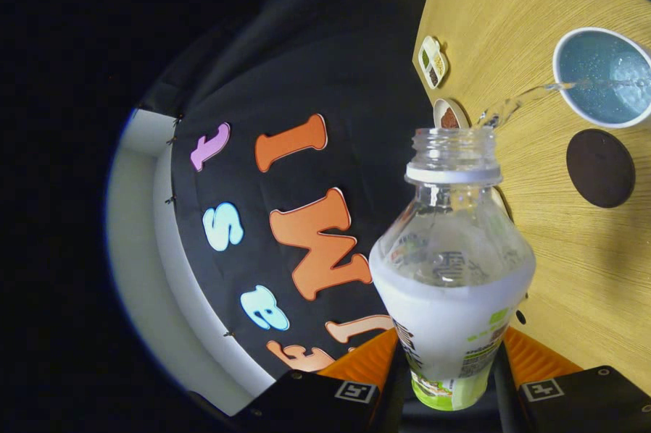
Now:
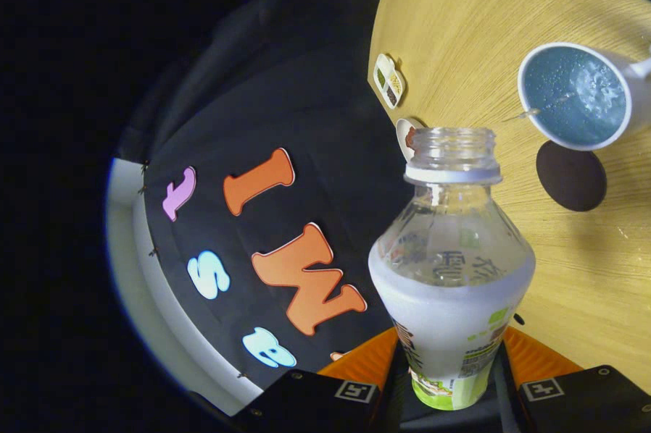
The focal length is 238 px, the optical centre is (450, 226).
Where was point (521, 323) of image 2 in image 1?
[523, 323]
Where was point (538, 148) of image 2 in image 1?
[570, 138]
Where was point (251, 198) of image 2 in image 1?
[280, 157]
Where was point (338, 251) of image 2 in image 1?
[356, 218]
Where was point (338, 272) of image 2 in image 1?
[352, 240]
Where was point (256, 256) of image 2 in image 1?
[274, 213]
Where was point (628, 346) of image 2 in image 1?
[623, 362]
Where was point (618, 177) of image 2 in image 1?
[646, 174]
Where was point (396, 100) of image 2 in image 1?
[438, 81]
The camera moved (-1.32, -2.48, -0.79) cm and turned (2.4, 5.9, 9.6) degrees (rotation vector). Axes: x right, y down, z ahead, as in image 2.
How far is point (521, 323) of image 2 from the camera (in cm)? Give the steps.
Match in image 1: (523, 323)
Lens distortion: too large to triangulate
Depth by eye: about 69.2 cm
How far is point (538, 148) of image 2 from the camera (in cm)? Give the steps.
Match in image 1: (570, 138)
Lens distortion: too large to triangulate
Depth by eye: about 30.3 cm
